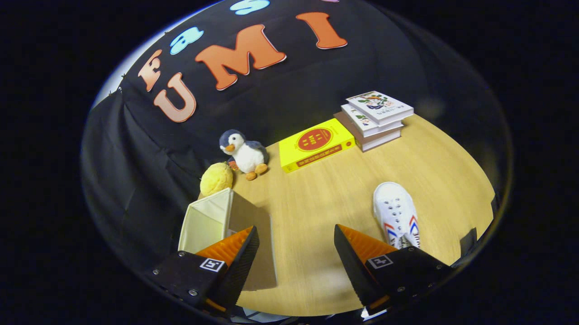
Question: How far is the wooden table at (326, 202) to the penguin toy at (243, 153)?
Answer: 14 inches.

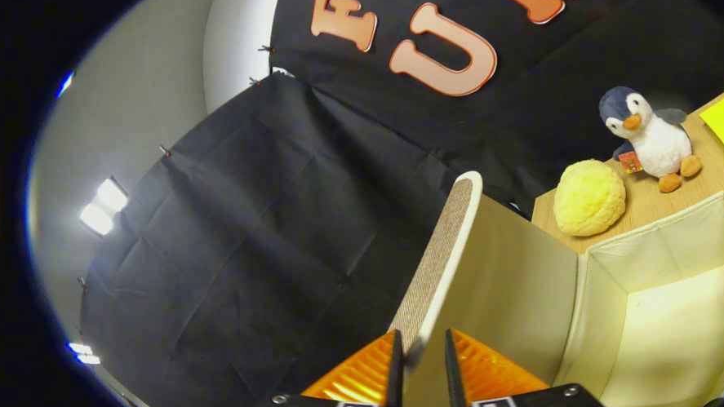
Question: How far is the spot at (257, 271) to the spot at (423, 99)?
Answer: 32 inches.

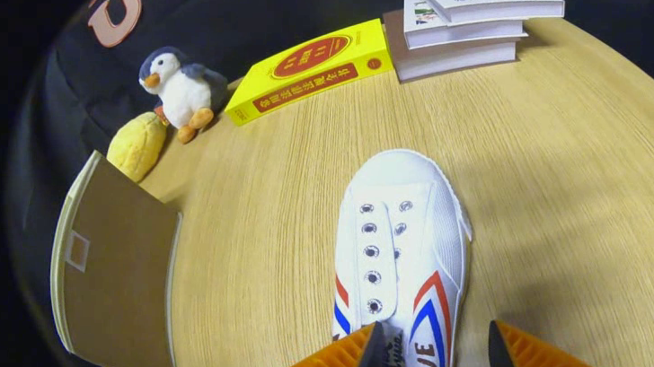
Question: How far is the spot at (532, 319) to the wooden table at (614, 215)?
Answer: 5 inches.

